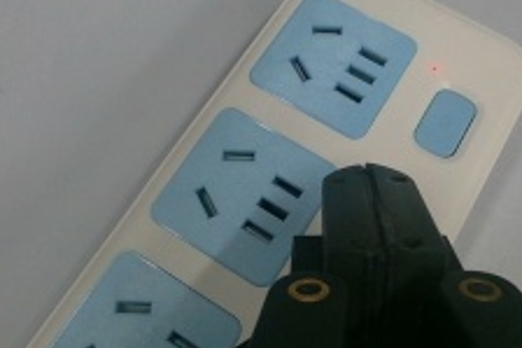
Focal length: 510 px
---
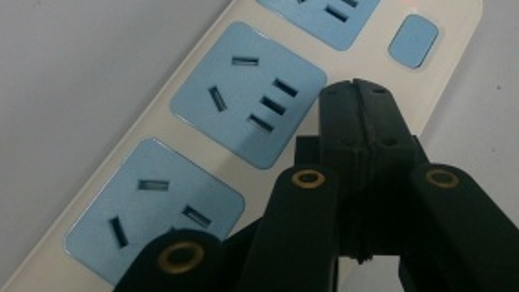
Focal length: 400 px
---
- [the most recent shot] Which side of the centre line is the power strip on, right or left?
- Right
